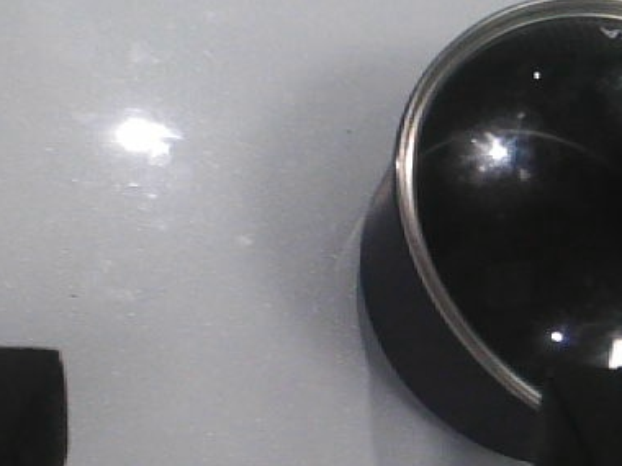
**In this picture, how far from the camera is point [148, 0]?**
0.384 m from the camera.

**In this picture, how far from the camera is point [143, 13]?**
0.381 m from the camera.

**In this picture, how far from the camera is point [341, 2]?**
0.402 m from the camera.

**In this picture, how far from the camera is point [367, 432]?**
0.320 m from the camera.

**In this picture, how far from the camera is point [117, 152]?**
0.350 m from the camera.

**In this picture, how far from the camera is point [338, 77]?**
0.384 m from the camera.

